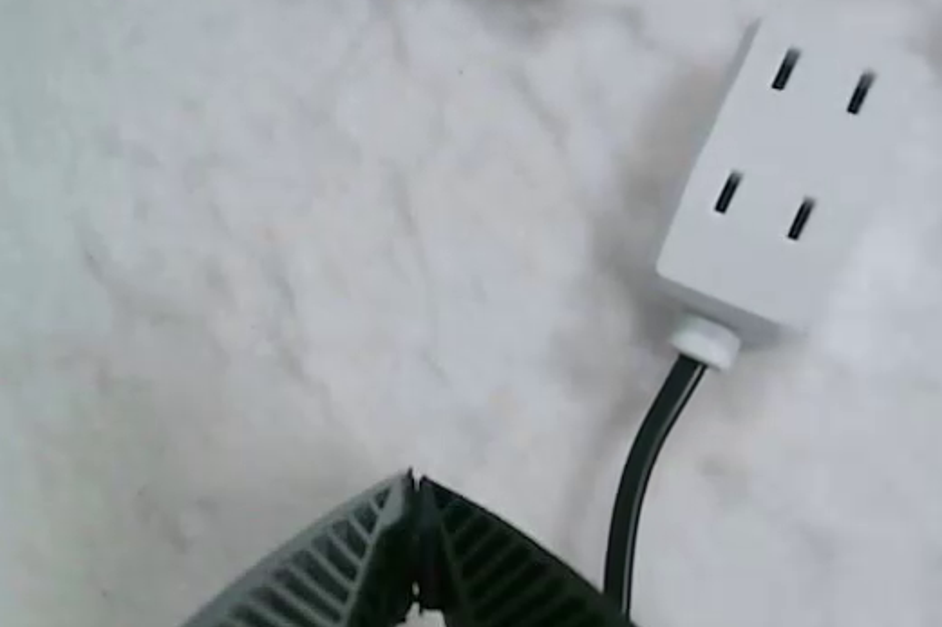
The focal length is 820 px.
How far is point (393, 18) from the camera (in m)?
0.16
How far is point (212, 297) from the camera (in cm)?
16.5
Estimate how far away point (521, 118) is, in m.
0.15
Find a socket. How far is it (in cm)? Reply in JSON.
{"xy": [780, 168], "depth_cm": 12.1}
